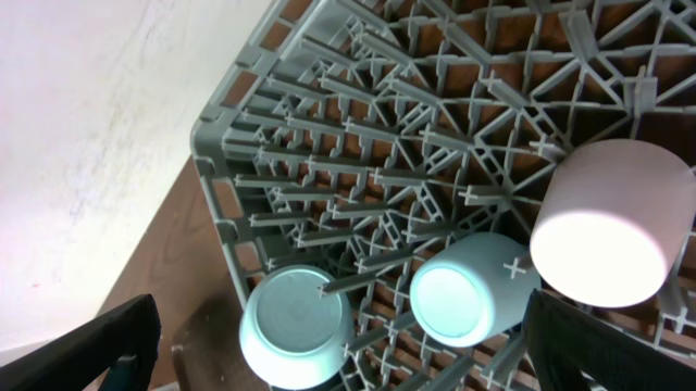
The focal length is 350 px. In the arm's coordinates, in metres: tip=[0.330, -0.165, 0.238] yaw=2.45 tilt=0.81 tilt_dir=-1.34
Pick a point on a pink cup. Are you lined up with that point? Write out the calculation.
Pink cup: at (614, 221)
Where the gripper would land if it went straight down: (509, 255)
Gap right in the picture ≈ 0.053 m
Gap up in the picture ≈ 0.024 m
Picture right, in the arm's axes = (cos(yaw), sin(yaw)) = (cos(2.45), sin(2.45)) = (-0.770, 0.638)
Picture up, in the arm's axes = (-sin(yaw), cos(yaw)) = (-0.638, -0.770)
Move = gap right × picture right + gap up × picture up = 0.053 × (-0.770, 0.638) + 0.024 × (-0.638, -0.770) = (-0.056, 0.015) m
New position = tip + move = (0.330, -0.165) + (-0.056, 0.015) = (0.274, -0.150) m
Distance to move = √((-0.056)² + 0.015²) = 0.058 m
Lined up (within 0.02 m)? 0.058 ≥ 0.02, so no
